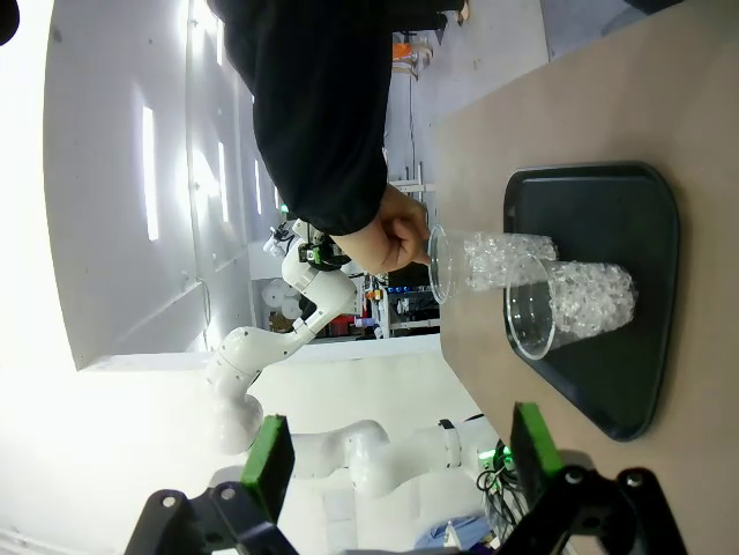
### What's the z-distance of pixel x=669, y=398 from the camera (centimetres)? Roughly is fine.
About 29 cm.

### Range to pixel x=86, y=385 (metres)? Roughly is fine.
About 1.07 m.

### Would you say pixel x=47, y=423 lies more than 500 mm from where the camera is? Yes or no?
Yes.

